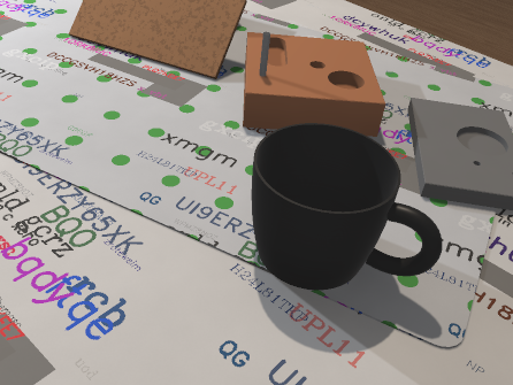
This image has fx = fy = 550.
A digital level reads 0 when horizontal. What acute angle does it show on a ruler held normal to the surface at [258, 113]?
around 0 deg
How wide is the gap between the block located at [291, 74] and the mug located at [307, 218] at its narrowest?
around 88 millimetres
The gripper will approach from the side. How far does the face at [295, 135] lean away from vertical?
around 1 deg
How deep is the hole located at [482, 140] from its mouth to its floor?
around 5 millimetres
